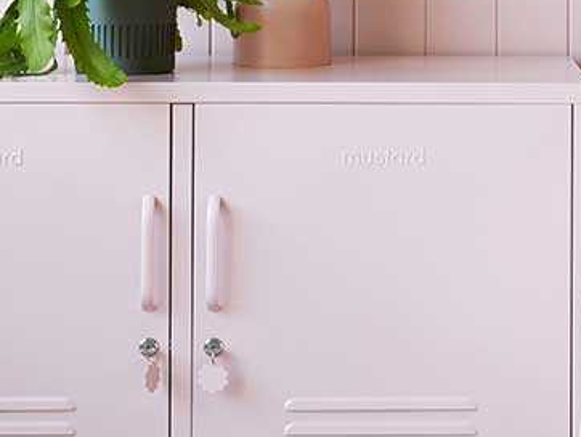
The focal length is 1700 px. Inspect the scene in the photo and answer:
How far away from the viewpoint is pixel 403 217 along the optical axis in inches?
82.4

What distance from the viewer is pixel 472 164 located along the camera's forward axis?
2079mm

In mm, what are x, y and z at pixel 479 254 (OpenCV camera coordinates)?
(233, 45, 2092)

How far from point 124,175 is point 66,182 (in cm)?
7

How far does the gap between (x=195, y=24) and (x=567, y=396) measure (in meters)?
0.82

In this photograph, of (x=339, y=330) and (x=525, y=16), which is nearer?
(x=339, y=330)

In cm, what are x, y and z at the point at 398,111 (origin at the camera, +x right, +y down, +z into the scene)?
(13, -13, 207)

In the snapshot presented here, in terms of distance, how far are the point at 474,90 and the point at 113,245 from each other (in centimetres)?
48

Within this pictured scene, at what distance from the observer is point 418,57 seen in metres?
2.50

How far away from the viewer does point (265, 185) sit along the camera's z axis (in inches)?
82.3

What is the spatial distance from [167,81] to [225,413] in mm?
418

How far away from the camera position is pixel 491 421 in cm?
211

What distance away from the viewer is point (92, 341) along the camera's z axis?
211 cm

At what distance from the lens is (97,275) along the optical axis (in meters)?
2.11

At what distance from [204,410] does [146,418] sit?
73 mm

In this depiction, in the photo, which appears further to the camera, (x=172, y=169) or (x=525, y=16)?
(x=525, y=16)

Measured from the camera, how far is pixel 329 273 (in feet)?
6.89

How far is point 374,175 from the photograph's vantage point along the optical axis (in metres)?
2.08

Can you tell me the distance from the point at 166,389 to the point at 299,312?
0.63 ft

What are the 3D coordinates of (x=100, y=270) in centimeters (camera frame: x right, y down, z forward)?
(-23, 6, 211)
